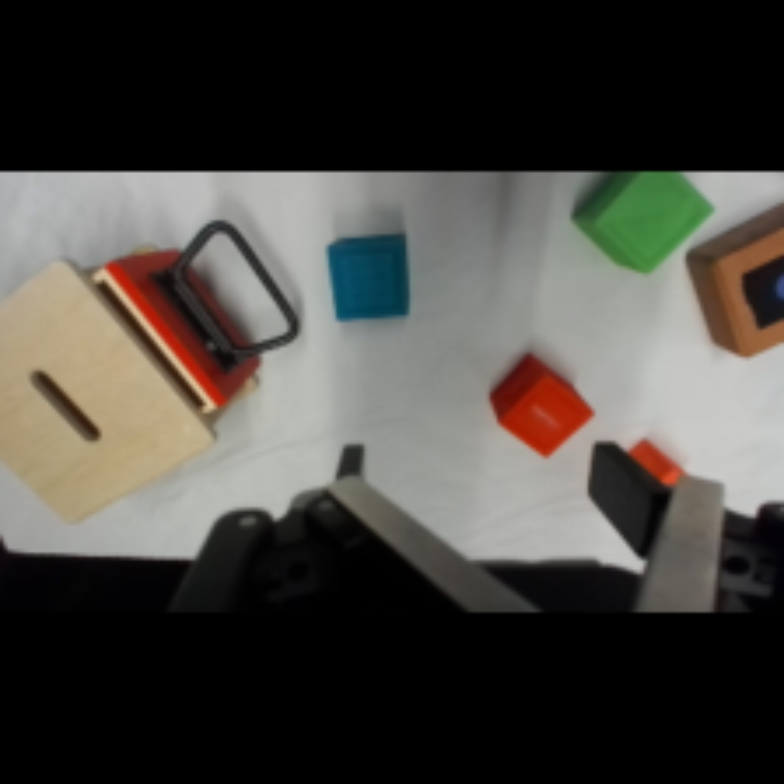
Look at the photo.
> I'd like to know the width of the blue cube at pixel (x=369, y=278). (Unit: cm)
5.4 cm.
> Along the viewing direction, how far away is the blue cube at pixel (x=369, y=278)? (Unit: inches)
12.2 in.
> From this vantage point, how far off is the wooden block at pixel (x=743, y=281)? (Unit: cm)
30.6 cm.
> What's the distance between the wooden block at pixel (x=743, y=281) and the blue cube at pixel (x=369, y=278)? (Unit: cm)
27.1 cm.
